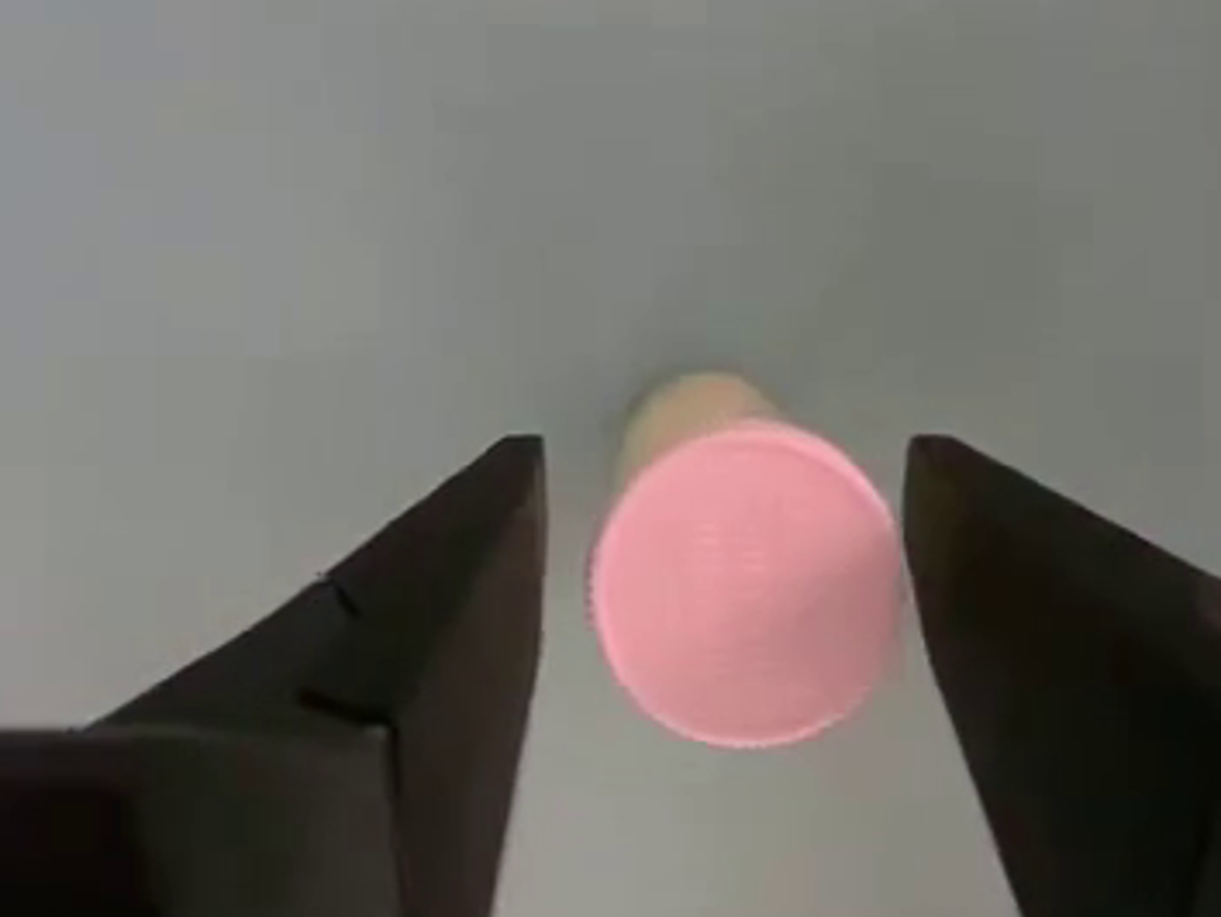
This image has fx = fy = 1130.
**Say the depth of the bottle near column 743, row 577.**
The camera is 0.086 m from the bottle near column 743, row 577.

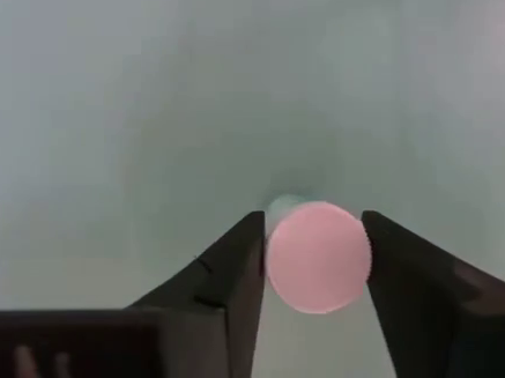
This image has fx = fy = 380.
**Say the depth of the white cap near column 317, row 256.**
The camera is 0.088 m from the white cap near column 317, row 256.

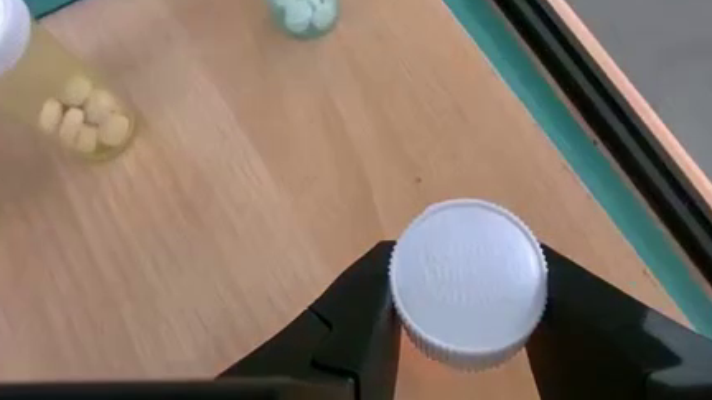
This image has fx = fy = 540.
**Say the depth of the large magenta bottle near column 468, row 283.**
The camera is 0.078 m from the large magenta bottle near column 468, row 283.

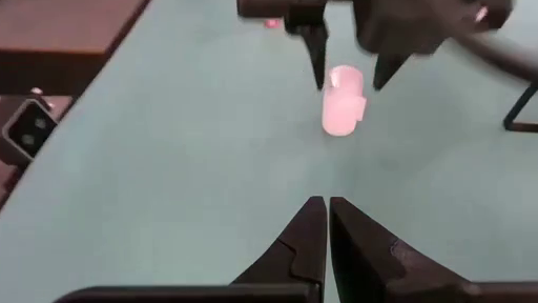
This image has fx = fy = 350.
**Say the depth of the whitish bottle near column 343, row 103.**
The camera is 0.290 m from the whitish bottle near column 343, row 103.

